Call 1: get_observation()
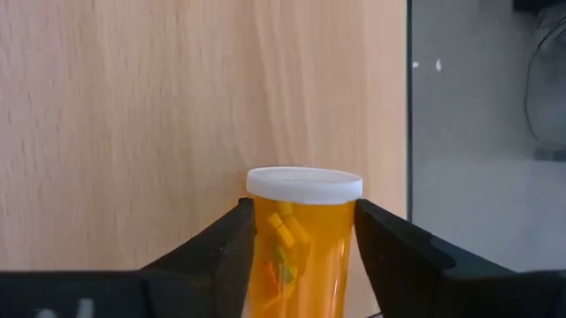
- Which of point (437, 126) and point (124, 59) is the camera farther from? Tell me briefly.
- Probably point (437, 126).
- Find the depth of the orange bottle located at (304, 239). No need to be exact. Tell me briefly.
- Depth: 97 millimetres.
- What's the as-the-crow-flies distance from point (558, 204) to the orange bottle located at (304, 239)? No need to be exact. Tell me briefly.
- Around 2840 millimetres, point to point.
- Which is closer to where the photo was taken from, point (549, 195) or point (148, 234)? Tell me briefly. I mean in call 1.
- It looks like point (148, 234) is nearer.
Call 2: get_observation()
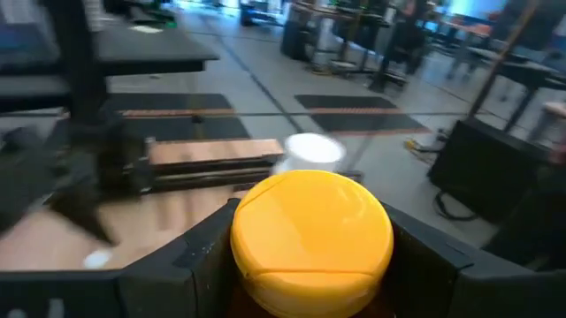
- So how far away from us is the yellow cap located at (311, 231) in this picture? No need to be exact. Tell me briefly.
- About 80 millimetres from the camera.
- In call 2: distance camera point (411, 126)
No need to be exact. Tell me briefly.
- Looks like 3281 millimetres.
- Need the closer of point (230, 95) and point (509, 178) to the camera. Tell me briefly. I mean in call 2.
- Looks like point (509, 178).
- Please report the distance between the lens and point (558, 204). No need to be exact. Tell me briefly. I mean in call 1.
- Looks like 2073 millimetres.
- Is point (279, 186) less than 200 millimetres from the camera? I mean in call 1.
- Yes.
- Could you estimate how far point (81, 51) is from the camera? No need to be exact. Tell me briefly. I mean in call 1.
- Estimated at 103 millimetres.
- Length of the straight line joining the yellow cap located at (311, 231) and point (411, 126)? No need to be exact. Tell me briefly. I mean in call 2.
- 3553 millimetres or so.
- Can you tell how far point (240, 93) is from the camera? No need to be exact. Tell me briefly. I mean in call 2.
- That's 3233 millimetres.
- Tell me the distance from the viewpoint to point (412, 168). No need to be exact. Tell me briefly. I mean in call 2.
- Looks like 2523 millimetres.
